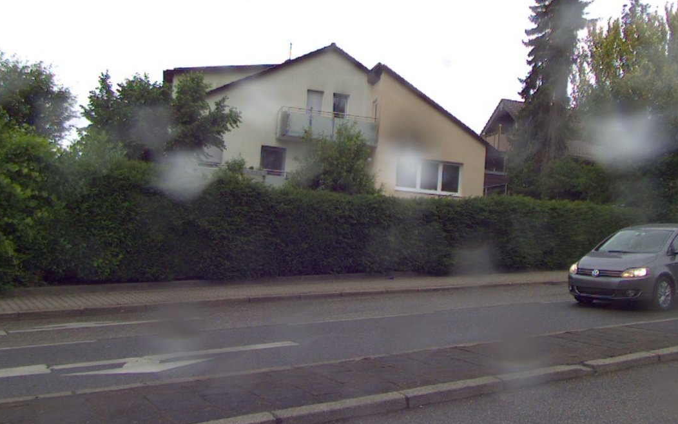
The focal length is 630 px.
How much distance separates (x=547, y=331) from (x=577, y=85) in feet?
79.5

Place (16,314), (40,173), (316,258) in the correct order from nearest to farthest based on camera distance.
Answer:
(16,314), (40,173), (316,258)

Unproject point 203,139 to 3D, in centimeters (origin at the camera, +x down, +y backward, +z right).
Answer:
(-270, -2444, -526)

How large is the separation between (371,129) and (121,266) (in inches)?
681

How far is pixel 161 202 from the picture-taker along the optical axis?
1397 cm

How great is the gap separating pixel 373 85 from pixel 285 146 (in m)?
4.96

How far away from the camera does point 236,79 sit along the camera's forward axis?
28650 millimetres

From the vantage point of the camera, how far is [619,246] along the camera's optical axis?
12572 mm

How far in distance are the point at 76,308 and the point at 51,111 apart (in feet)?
24.6

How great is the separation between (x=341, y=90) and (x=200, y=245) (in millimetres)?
17124

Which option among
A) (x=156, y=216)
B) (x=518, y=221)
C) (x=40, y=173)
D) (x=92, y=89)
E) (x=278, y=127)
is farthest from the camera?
(x=278, y=127)

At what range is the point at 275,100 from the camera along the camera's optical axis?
2908cm

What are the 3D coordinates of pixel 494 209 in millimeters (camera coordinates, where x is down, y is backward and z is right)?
(-63, -20067, 4824)

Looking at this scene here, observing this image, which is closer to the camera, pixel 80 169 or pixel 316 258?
pixel 80 169

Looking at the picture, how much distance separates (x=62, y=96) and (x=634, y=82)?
863 inches

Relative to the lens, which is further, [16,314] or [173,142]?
[173,142]

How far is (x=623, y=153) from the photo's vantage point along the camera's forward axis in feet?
82.6

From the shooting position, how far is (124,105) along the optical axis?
23.1 meters

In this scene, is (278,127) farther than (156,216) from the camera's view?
Yes

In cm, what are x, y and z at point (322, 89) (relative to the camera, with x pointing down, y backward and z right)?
(-551, -2975, -82)

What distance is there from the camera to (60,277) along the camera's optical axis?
13267 millimetres

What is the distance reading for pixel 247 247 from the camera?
50.0ft

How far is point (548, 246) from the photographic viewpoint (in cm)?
2151
